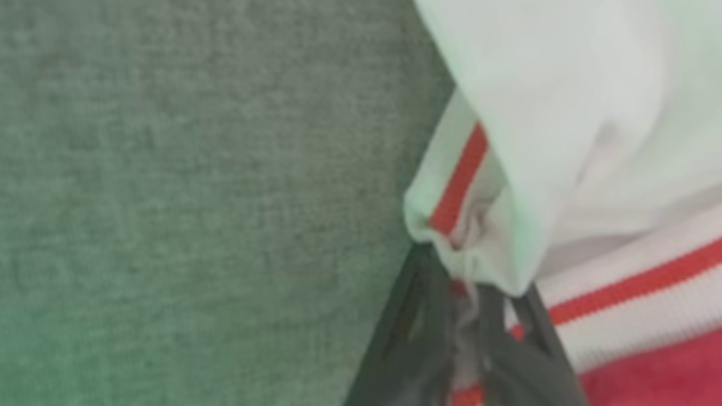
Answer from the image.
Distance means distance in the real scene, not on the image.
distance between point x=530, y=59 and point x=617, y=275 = 4.0 centimeters
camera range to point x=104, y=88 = 7.8 centimeters
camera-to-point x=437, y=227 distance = 9.0 centimeters
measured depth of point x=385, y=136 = 8.6 centimeters
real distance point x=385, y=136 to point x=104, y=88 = 3.3 centimeters
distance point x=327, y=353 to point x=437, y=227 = 2.4 centimeters
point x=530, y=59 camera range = 8.2 centimeters
